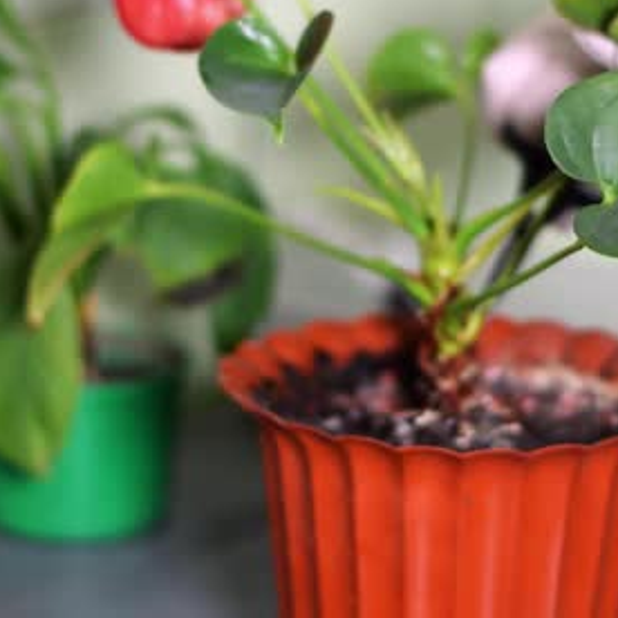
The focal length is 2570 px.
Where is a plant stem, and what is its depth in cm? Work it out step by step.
Pixel: (292, 233)
Edge pixels: (155, 184), (431, 296)
Size in pixels = sqrt((431 - 155)**2 + (296 - 184)**2) = 298 px
True size ~ 11.6 cm
Depth = focal length * true size / size in pixels = 2570 * 11.6 / 298 = 100.0 cm
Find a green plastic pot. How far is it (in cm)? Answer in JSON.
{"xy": [90, 469], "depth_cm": 120.9}
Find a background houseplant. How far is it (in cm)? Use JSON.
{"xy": [52, 370], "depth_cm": 114.3}
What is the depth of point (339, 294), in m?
1.286
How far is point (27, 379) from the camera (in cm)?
114.8
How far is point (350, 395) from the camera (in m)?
1.039
